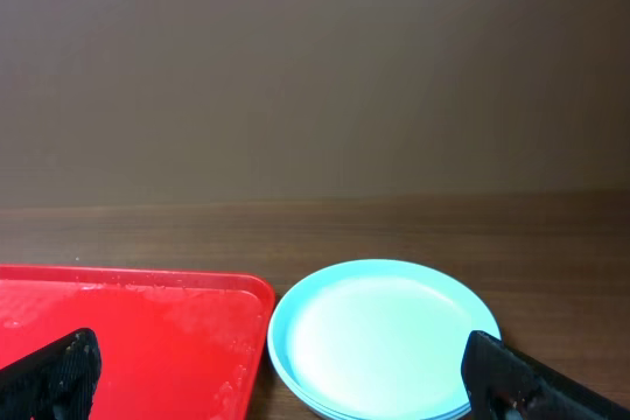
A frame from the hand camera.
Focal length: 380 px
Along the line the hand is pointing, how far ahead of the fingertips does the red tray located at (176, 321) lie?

Ignoring sideways offset, the red tray is ahead of the fingertips along the gripper's axis by 22.6 cm.

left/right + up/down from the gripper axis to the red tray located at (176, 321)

Aligning the claw with the red tray located at (176, 321) in the gripper's own frame takes 10.7 cm left and 18.9 cm down.

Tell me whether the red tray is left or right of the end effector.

In the photo, the red tray is found to the left of the gripper.

